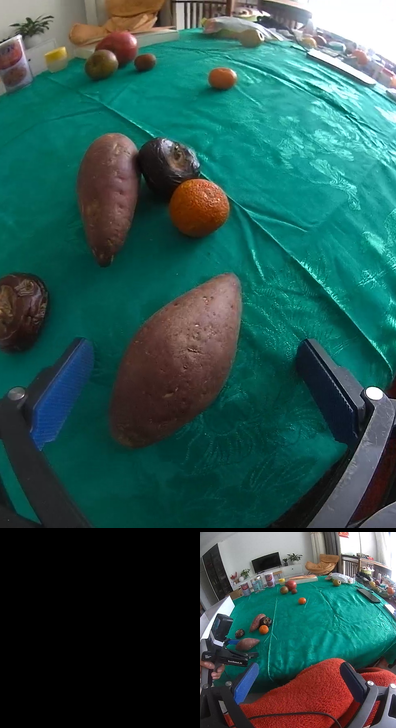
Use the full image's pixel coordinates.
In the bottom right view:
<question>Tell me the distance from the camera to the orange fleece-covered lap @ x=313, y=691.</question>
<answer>5.0 inches</answer>
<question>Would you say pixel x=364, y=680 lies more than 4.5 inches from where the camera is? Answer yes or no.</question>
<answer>no</answer>
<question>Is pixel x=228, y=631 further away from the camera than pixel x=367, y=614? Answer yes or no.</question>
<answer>no</answer>
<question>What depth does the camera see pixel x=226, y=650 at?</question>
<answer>6.8 inches</answer>
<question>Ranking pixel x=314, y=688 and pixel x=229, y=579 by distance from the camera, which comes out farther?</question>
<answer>pixel x=229, y=579</answer>
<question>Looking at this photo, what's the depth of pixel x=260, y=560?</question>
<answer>85.0 inches</answer>
